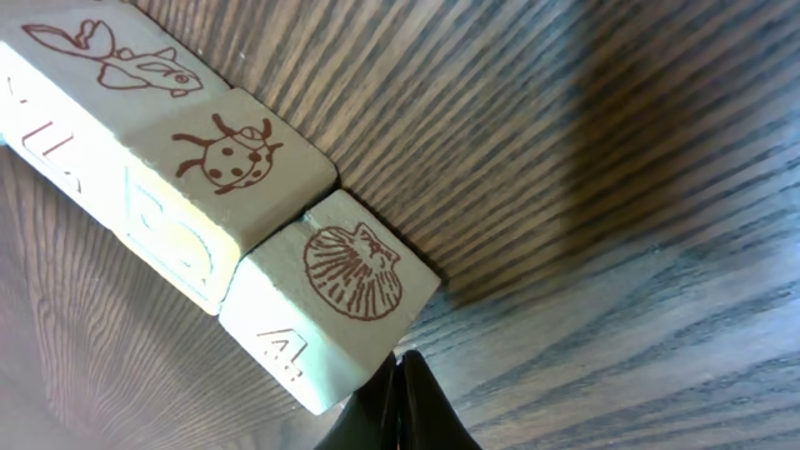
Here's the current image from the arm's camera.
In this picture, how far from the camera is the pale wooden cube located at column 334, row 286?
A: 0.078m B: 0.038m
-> A
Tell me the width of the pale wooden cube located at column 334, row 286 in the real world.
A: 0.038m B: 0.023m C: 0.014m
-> A
